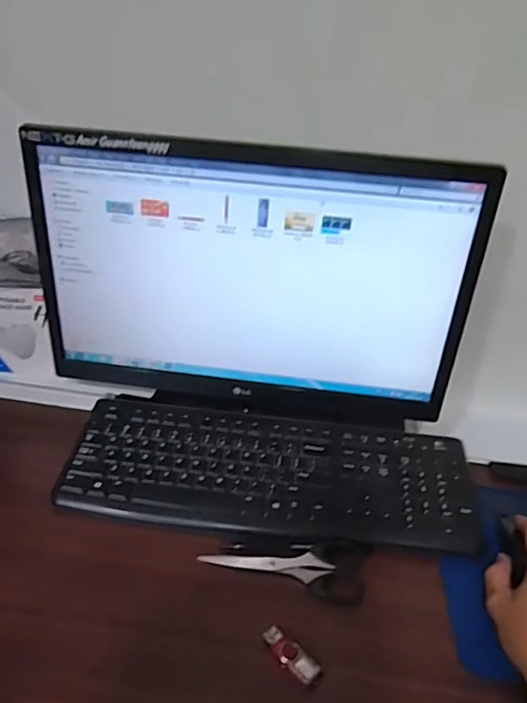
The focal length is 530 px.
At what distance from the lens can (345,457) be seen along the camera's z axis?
23.63 inches

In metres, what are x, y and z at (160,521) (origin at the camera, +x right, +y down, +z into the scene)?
(-0.105, 0.174, 0.541)

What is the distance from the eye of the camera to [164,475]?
57.6cm

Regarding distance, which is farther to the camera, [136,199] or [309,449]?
[309,449]

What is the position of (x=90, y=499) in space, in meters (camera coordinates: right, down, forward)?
(-0.181, 0.155, 0.553)

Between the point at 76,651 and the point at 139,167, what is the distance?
0.429 metres

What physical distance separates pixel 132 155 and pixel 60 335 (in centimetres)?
22.8

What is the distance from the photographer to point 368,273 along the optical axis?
53.2 centimetres

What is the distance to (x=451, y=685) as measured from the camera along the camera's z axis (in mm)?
427

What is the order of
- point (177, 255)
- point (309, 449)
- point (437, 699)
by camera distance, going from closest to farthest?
point (437, 699) → point (177, 255) → point (309, 449)

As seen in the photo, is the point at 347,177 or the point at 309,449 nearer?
the point at 347,177

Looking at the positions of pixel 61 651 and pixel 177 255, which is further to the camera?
pixel 177 255

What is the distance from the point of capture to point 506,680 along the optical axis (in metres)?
0.431

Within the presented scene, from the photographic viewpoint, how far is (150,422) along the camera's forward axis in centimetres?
63.3

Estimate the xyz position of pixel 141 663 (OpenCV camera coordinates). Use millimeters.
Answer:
(-100, 255, 430)

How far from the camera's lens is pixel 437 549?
0.521 metres

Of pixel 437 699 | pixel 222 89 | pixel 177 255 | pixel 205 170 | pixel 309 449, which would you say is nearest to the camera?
pixel 437 699

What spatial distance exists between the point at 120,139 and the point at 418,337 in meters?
0.352

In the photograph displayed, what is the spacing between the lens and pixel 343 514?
54.4cm

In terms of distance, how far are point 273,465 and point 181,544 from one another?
0.131 meters

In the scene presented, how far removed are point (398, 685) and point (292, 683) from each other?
0.280 feet

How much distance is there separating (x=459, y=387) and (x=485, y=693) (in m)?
0.356

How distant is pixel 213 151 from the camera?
1.634 feet
